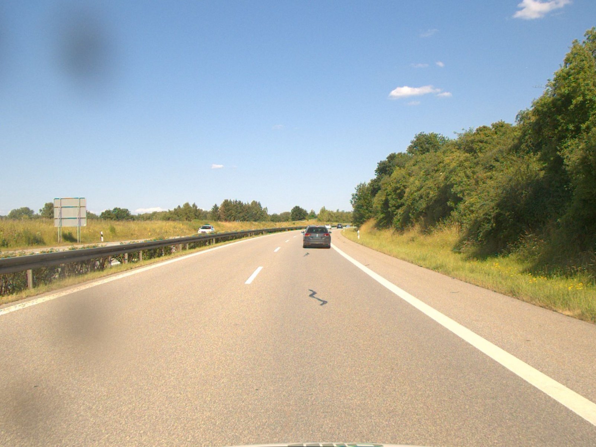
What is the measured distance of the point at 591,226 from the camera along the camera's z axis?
738 inches

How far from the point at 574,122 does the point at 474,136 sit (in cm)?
2347

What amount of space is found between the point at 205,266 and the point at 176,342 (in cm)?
1378

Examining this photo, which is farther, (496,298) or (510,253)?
(510,253)

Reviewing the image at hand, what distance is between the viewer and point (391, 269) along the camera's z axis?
20.7 metres

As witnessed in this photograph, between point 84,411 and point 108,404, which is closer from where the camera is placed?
point 84,411

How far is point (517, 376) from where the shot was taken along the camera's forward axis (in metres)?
6.17

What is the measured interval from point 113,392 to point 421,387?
112 inches

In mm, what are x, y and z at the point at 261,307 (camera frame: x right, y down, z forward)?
(-666, 1462, 11047)

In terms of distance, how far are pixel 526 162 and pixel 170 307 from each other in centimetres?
2381

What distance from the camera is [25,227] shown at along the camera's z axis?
173 feet

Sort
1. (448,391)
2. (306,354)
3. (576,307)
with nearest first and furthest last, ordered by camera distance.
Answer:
(448,391) → (306,354) → (576,307)

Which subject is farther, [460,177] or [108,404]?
[460,177]

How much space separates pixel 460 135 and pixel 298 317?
40180 mm

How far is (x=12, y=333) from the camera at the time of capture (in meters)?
8.35

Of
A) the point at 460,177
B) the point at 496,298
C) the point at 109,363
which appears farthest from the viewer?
the point at 460,177

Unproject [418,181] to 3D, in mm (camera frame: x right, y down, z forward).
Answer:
(10280, -3385, 51043)

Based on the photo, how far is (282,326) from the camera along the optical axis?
9048mm

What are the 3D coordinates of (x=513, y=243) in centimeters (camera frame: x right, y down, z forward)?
(903, 79, 2511)

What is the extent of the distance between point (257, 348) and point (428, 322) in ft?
11.2

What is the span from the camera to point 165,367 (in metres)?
6.39

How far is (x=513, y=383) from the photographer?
5.96 m

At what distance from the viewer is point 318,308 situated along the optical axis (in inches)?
437
